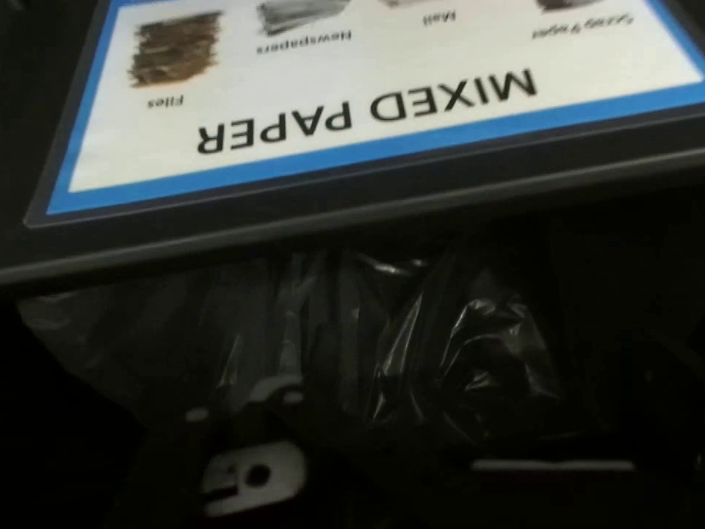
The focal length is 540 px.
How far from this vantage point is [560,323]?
1.759 ft

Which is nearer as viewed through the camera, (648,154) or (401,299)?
(648,154)

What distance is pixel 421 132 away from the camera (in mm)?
223

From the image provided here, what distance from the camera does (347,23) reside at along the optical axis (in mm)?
274

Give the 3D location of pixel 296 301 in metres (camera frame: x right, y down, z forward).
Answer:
(-0.061, 0.041, 0.599)

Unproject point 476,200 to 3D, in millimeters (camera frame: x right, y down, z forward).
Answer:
(48, -24, 204)

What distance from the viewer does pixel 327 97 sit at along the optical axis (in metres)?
0.244

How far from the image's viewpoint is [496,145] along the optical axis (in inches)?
8.37

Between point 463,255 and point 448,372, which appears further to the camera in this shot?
point 463,255

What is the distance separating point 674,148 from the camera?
0.200 m

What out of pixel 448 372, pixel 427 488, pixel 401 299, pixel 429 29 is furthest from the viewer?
pixel 401 299

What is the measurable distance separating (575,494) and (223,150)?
19.4 cm

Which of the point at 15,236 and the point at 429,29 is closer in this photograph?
the point at 15,236

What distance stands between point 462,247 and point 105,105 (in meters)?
0.422

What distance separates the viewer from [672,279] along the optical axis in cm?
32.4

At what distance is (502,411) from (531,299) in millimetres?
121

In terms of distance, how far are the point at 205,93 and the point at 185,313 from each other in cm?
17.8

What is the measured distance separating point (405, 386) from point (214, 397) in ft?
0.655

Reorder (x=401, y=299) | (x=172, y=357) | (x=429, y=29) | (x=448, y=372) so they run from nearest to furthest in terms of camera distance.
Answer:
(x=429, y=29), (x=172, y=357), (x=448, y=372), (x=401, y=299)

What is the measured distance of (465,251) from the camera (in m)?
0.602

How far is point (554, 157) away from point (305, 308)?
42.8cm

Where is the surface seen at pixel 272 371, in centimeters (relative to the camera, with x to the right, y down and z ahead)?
(-8.0, 10.7, 54.3)

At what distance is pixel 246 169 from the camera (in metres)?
0.226
